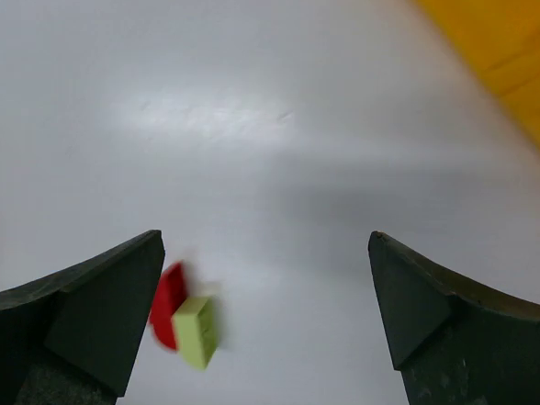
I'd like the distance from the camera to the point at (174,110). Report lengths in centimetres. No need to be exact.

28

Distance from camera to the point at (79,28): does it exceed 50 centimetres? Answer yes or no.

No.

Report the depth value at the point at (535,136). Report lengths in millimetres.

228

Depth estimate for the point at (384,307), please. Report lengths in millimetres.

128

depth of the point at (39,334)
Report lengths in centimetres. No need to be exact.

8

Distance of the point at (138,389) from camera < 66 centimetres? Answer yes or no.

Yes.

